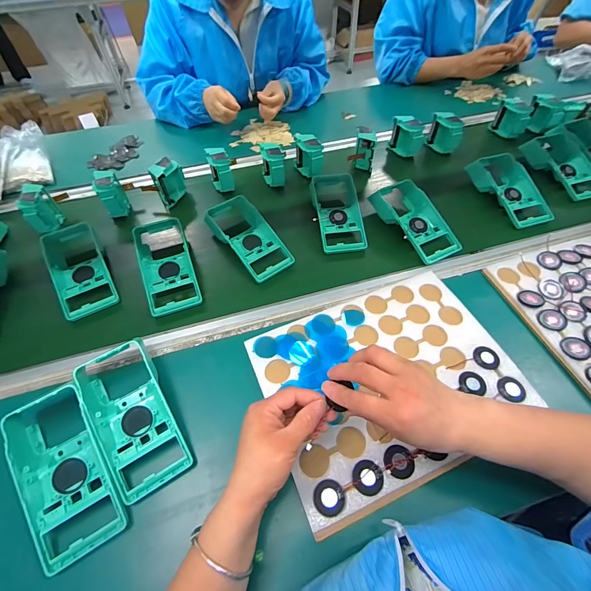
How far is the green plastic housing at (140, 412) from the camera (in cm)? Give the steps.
Edge pixels: (104, 353), (160, 487)
Real size ≈ 17.7 cm
Size in pixels = √((160 − 104)² + (487 − 353)²) = 145 px
Focal length ≈ 320 px
Distance from the camera = focal length × real size / size in pixels = 320 × 17.7 / 145 = 39.1 cm
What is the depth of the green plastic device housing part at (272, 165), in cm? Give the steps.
Edge pixels: (271, 143), (276, 187)
Real size ≈ 9.7 cm
Size in pixels = √((276 − 271)² + (187 − 143)²) = 44 px
Distance from the camera = focal length × real size / size in pixels = 320 × 9.7 / 44 = 70.5 cm
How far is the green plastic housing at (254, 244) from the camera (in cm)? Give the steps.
Edge pixels: (219, 203), (277, 274)
Real size ≈ 16.6 cm
Size in pixels = √((277 − 219)² + (274 − 203)²) = 92 px
Distance from the camera = focal length × real size / size in pixels = 320 × 16.6 / 92 = 57.7 cm
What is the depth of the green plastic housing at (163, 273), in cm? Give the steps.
Edge pixels: (153, 221), (176, 312)
Real size ≈ 16.1 cm
Size in pixels = √((176 − 153)² + (312 − 221)²) = 94 px
Distance from the camera = focal length × real size / size in pixels = 320 × 16.1 / 94 = 54.8 cm
